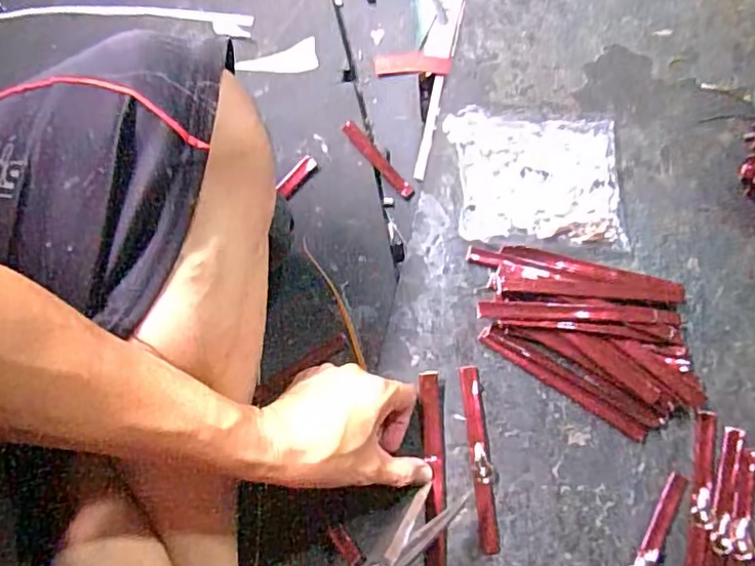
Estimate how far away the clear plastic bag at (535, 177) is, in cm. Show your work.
Edges: (457, 175), (618, 175)
Actual span: about 13.7 cm
Apparent span = 618 - 457 = 161 px
Focal length: about 590 px
Distance = focal length * actual span / apparent span = 590 * 13.7 / 161 = 50.2 cm
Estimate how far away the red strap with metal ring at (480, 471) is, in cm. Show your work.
Edges: (470, 365), (492, 554)
Actual span: about 14.9 cm
Apparent span = sqrt((492 - 470)^2 + (554 - 365)^2) = 190 px
Distance = focal length * actual span / apparent span = 590 * 14.9 / 190 = 46.3 cm
